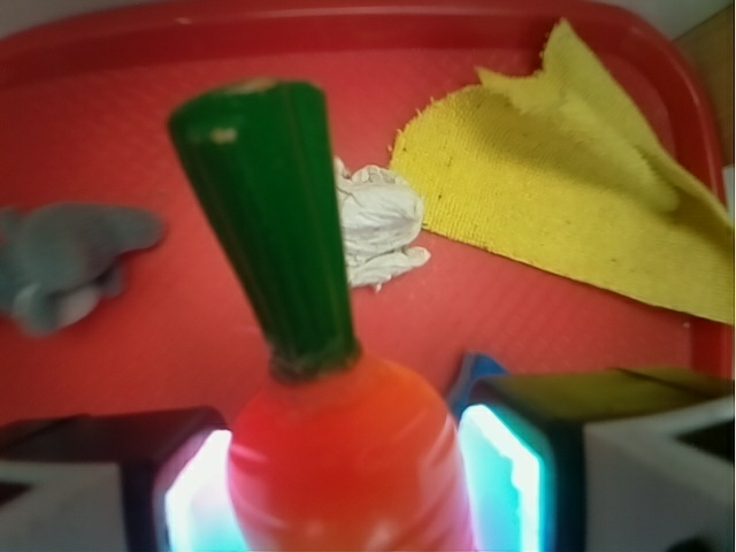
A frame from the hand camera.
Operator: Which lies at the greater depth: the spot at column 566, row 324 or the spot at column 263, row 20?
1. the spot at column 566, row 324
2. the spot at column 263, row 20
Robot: 1
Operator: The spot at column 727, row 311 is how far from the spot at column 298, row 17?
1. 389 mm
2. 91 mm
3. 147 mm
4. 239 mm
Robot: 4
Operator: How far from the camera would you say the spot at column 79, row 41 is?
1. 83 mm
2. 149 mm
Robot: 2
